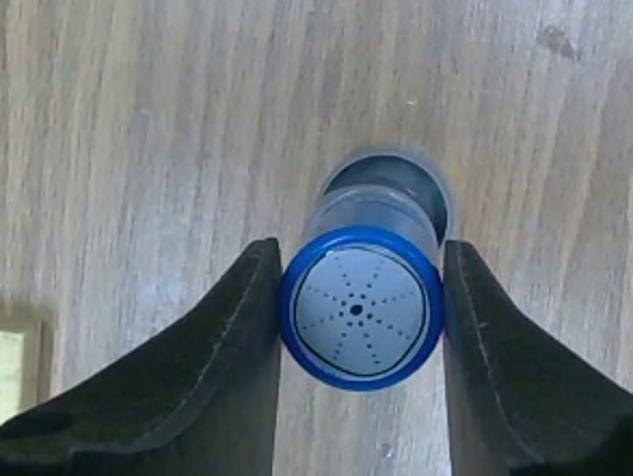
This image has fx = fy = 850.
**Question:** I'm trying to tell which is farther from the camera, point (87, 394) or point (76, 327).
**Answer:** point (76, 327)

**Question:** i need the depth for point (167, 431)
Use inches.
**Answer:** 2.9 inches

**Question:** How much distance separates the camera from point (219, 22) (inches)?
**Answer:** 8.4 inches

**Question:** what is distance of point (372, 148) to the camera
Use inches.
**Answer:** 8.4 inches

